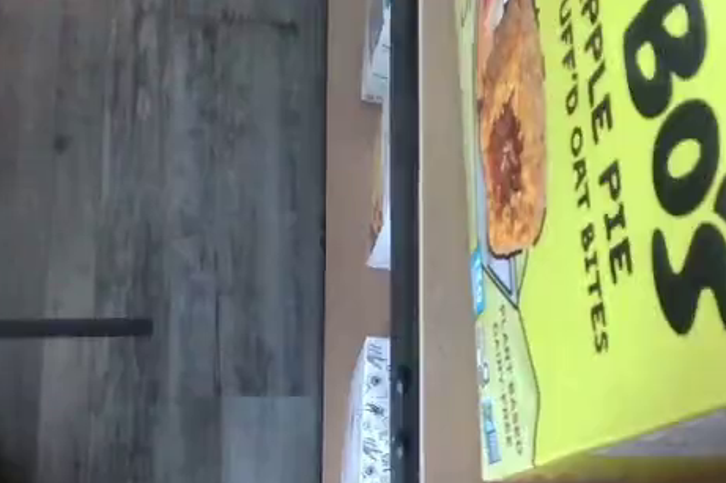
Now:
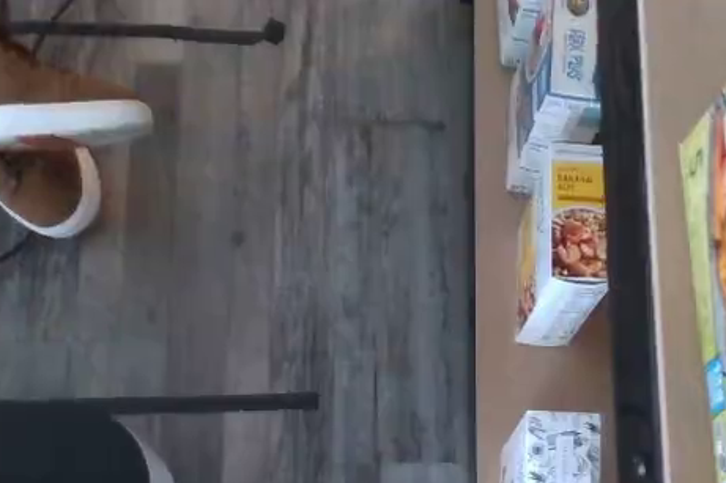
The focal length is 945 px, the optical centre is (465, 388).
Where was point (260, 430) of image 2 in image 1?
[84, 358]
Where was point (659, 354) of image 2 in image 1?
[421, 247]
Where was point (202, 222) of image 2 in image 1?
[19, 124]
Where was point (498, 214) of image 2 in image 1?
[351, 127]
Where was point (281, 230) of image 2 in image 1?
[110, 136]
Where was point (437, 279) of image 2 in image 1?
[287, 196]
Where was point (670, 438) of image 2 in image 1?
[426, 347]
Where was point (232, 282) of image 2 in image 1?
[53, 192]
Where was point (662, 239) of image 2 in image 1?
[429, 107]
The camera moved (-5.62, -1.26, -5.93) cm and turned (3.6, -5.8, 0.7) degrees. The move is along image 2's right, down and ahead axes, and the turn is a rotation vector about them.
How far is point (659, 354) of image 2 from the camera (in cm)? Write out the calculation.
In image 1: (421, 247)
Lens distortion: small
Without the rotation = (421, 247) rotated by (-3.6, 5.8, -0.7) degrees = (515, 307)
Shift in x = 515 - 659 = -144 px
Pixels from centre = 515 - 465 = 50 px
Depth = (focal length * move right - pixels from centre * move ahead) / shift = (945 * (-5.62) - 50 * (-5.93)) / (-144) = (-5310.9 - (-296.5)) / (-144) = -5014.4 / (-144) = 34.8 cm
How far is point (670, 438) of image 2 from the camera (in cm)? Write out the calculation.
In image 1: (426, 347)
Lens distortion: small
Without the rotation = (426, 347) rotated by (-3.6, 5.8, -0.7) degrees = (522, 406)
Shift in x = 522 - 670 = -148 px
Pixels from centre = 522 - 465 = 57 px
Depth = (focal length * move right - pixels from centre * move ahead) / shift = (945 * (-5.62) - 57 * (-5.93)) / (-148) = (-5310.9 - (-338.01)) / (-148) = -4972.89 / (-148) = 33.6 cm
